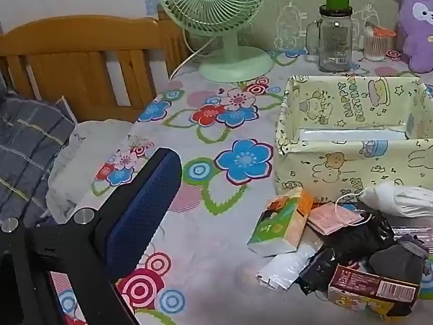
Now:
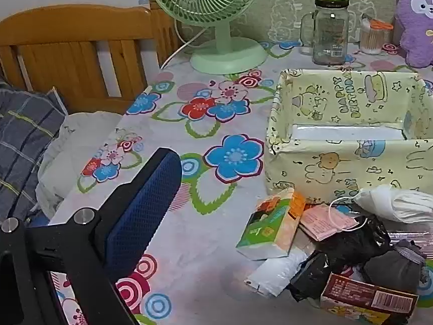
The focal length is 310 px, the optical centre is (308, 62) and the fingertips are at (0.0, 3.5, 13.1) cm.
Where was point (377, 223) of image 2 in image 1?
[381, 219]
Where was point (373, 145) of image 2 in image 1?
[376, 145]
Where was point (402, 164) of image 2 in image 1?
[404, 162]
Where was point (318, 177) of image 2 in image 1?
[325, 176]
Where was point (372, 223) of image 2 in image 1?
[376, 219]
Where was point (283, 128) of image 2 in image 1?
[291, 131]
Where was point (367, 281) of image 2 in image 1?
[372, 272]
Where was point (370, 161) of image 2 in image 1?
[374, 160]
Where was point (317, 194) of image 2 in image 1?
[324, 194]
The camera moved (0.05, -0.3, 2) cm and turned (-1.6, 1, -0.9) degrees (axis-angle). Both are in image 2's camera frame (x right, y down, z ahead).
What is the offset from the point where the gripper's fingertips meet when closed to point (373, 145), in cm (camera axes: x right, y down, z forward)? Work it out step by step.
In image 1: (376, 145)
Lens distortion: small
With the camera's turn undone = (376, 145) rotated by (1.6, -1, 0.9) degrees = (369, 137)
Disparity in y = 137 - 145 = -8 px, too small to triangulate
Estimated depth ≈ 28.0 cm
Right of the camera ≈ 6.1 cm
Down from the camera ≈ 7.8 cm
Offset = (right, down, depth) - fingertips = (6.1, 7.8, 28.0) - (0.0, 3.5, 13.1) = (6.1, 4.3, 14.9) cm
Would closing now pinch that exact spot? no
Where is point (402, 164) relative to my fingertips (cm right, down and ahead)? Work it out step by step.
In image 1: (404, 162)
Lens distortion: too large to triangulate
Estimated depth ≈ 29.3 cm
Right of the camera ≈ 9.5 cm
Down from the camera ≈ 10.3 cm
Offset = (right, down, depth) - fingertips = (9.5, 10.3, 29.3) - (0.0, 3.5, 13.1) = (9.5, 6.8, 16.2) cm
Would closing now pinch that exact spot? no
